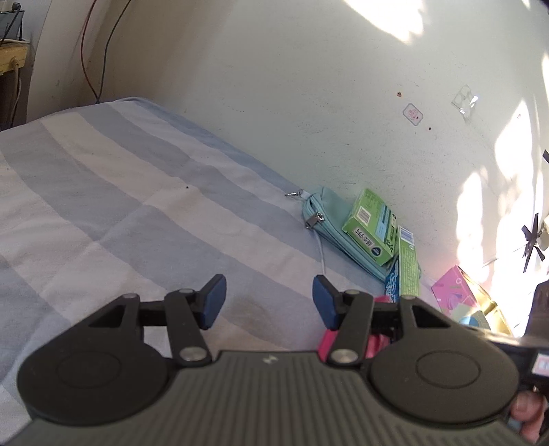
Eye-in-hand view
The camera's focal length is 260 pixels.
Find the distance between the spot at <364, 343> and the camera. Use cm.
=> 6.4 centimeters
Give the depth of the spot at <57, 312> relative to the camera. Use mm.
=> 101 millimeters
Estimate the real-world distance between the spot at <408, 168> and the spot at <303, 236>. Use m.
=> 0.233 meters
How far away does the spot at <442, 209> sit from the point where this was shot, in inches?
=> 15.9 inches
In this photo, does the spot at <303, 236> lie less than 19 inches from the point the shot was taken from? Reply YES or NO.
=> YES
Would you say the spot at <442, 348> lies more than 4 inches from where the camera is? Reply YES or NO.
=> NO
